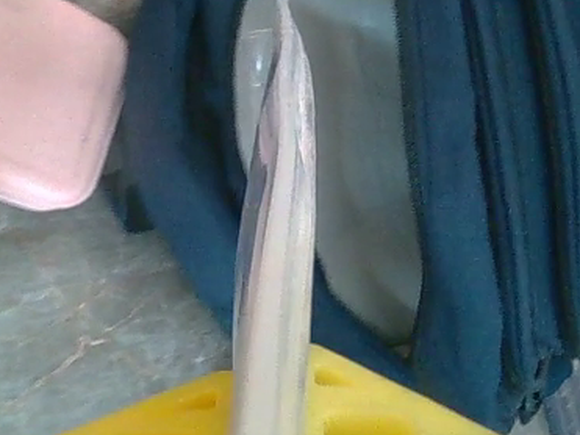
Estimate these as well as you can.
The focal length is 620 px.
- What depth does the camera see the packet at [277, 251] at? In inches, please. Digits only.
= 3.2
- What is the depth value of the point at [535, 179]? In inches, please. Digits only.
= 10.0
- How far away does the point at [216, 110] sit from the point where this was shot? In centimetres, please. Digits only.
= 26.4
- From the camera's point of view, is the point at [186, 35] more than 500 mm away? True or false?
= false
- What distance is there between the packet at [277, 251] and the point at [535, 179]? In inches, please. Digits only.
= 7.9
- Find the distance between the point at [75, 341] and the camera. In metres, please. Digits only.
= 0.286
